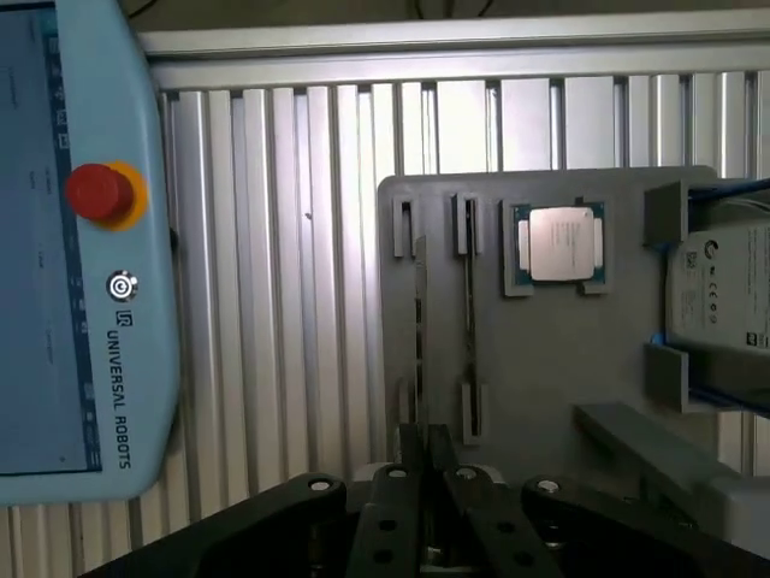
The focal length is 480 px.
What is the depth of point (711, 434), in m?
0.29
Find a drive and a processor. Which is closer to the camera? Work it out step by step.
Drive: at (723, 289), depth: about 23.4 cm
Processor: at (558, 246), depth: about 27.5 cm
Comparison: 23.4 < 27.5
Closer to the camera: drive
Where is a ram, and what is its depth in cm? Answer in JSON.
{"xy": [420, 326], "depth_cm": 29.0}
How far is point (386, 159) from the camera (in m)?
0.30
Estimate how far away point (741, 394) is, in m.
0.23
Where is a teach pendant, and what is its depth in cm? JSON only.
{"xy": [71, 301], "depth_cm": 26.5}
